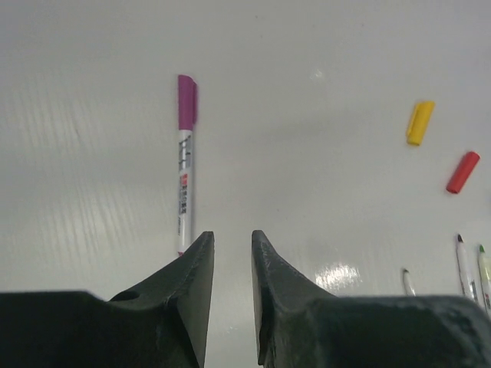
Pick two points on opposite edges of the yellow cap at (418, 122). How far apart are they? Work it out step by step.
True size ≈ 4.1 cm
Edges: (411, 144), (426, 101)
Size in the image = √((426 - 411)² + (144 - 101)²) = 46 px
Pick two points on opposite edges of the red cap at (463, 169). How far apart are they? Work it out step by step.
True size ≈ 4.5 cm
Edges: (450, 192), (474, 152)
Size in the image = √((474 - 450)² + (192 - 152)²) = 47 px
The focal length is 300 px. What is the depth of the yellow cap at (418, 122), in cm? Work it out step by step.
Distance from the camera = focal length · true size / size in the image = 300 · 4.1 / 46 = 26.7 cm
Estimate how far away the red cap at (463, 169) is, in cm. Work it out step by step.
Distance from the camera = focal length · true size / size in the image = 300 · 4.5 / 47 = 28.7 cm
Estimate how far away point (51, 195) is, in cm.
21.4
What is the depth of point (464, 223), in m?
0.282
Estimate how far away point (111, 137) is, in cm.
22.2
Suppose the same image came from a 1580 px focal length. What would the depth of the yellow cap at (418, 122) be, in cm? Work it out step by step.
Distance from the camera = focal length · true size / size in the image = 1580 · 4.1 / 46 = 140.8 cm
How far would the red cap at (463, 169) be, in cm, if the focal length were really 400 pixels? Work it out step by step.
Distance from the camera = focal length · true size / size in the image = 400 · 4.5 / 47 = 38.3 cm
